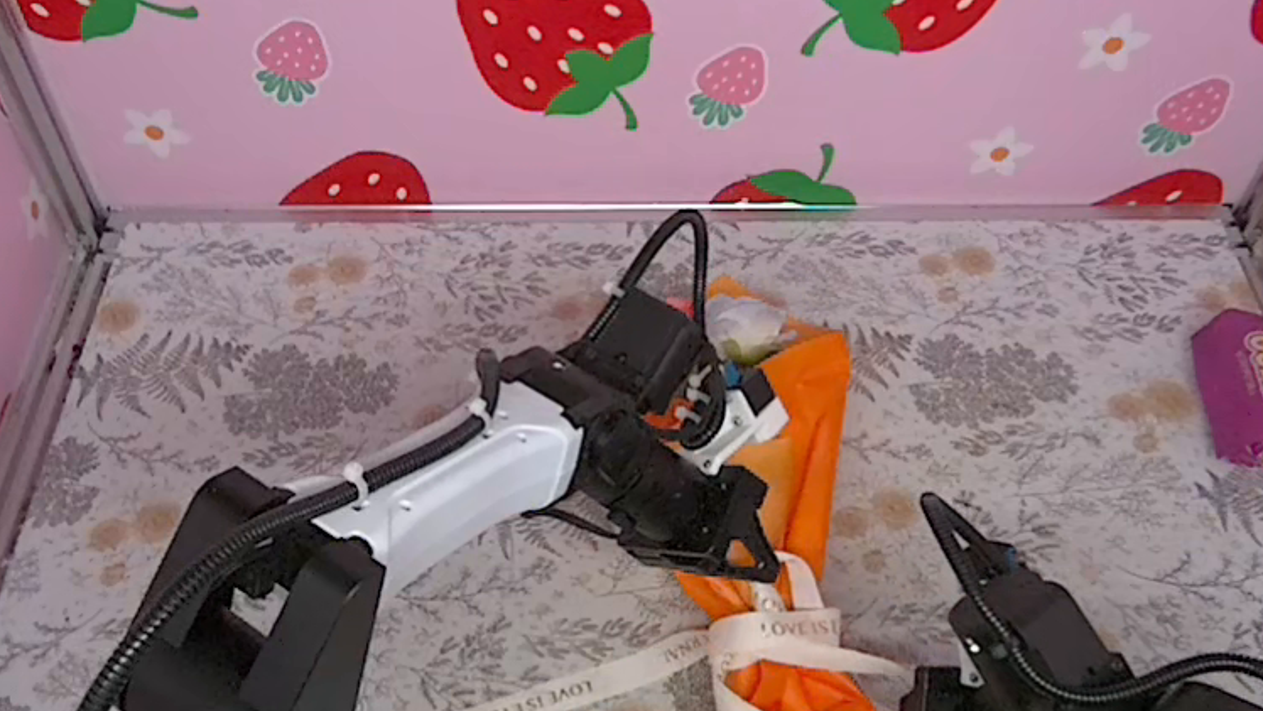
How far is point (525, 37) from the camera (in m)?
1.13
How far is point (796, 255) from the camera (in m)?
1.22
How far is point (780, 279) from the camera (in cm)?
119.6
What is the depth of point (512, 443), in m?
0.64
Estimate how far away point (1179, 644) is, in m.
0.95
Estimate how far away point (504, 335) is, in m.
1.15
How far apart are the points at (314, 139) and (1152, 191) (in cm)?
84.8
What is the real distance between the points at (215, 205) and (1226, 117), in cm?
101.5
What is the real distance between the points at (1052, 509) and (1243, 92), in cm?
46.5
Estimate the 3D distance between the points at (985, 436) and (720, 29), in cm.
43.3
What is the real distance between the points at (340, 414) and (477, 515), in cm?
49.6
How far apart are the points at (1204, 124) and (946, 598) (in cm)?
56.9
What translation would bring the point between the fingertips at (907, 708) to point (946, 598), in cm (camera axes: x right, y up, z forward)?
5.8, 5.3, 11.2
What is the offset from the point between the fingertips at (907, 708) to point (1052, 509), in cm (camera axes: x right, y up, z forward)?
16.1, 11.6, 16.6
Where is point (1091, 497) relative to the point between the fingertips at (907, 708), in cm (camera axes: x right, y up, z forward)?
19.7, 12.4, 17.4
